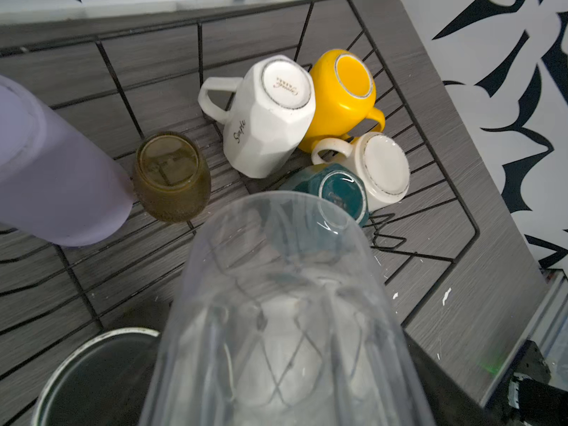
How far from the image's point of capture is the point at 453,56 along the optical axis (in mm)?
556

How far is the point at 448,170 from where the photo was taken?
48.5 centimetres

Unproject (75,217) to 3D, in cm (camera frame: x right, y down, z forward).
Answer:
(-14.8, 0.3, 16.6)

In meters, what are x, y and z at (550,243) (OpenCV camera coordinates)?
(0.610, 0.065, 0.558)

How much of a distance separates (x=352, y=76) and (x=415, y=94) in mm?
324

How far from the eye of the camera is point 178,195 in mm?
192

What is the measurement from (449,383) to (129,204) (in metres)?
0.267

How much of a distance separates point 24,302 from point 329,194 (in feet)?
0.956

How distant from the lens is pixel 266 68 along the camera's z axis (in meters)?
0.195

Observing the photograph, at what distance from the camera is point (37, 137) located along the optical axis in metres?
0.119

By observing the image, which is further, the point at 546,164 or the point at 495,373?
the point at 546,164

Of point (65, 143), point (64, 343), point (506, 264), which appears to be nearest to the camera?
point (65, 143)

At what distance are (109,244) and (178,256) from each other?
0.067m

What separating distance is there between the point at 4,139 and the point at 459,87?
0.767 metres

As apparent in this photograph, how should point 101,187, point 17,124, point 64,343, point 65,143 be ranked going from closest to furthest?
point 17,124
point 65,143
point 101,187
point 64,343

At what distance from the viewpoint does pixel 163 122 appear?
29.0cm

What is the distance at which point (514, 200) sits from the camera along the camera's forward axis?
57.5 centimetres

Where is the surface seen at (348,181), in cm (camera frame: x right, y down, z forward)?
(5.6, -2.6, 20.6)

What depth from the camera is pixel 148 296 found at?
25.4 cm

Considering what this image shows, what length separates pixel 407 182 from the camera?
0.281 meters

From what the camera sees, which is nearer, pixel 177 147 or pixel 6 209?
pixel 6 209

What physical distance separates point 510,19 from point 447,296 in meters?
0.517
